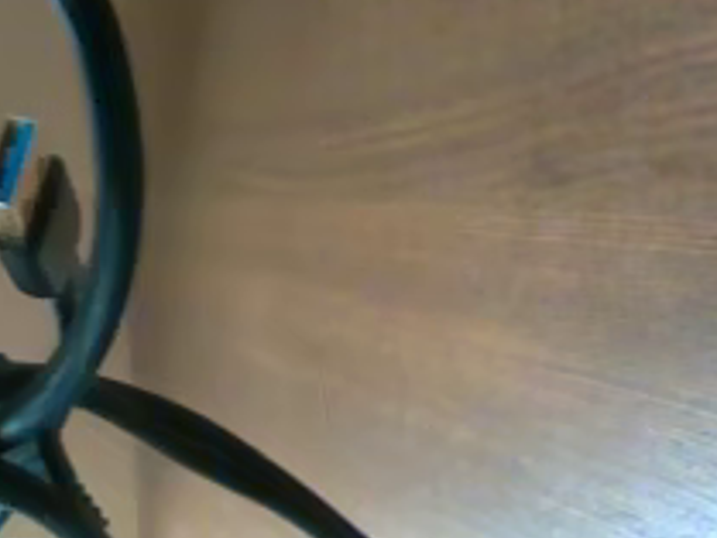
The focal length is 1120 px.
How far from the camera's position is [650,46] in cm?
35.1

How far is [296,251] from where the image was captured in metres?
0.620

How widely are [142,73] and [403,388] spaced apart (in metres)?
0.484

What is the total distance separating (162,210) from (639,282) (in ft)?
1.852

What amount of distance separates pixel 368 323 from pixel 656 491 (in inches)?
7.96

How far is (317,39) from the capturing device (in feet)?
1.868

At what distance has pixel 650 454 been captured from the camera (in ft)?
1.192

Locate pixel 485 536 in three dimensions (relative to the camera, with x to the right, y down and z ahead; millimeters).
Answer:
(46, 104, 455)

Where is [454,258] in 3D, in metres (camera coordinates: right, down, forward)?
(0.035, -0.004, 0.462)

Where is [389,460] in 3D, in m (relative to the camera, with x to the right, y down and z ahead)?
(0.011, 0.088, 0.527)

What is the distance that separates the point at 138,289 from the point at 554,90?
629mm

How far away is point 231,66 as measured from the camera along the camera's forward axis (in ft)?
2.289

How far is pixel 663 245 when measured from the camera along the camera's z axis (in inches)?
13.87

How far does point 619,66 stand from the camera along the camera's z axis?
14.33 inches

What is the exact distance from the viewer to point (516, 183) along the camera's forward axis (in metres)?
0.418

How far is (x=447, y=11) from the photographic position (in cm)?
45.5

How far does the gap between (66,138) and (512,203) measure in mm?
615
